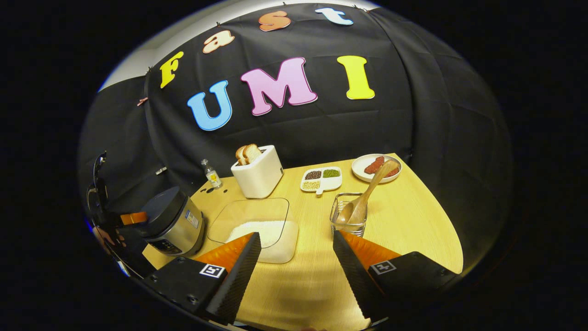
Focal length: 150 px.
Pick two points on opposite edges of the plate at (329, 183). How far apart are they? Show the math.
Real size ~ 17.1 cm
Edge pixels: (300, 183), (342, 178)
Size in the image = sqrt((342 - 300)**2 + (183 - 178)**2) = 42 px
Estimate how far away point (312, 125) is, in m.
0.758
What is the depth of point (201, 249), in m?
0.360
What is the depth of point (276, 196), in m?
0.575
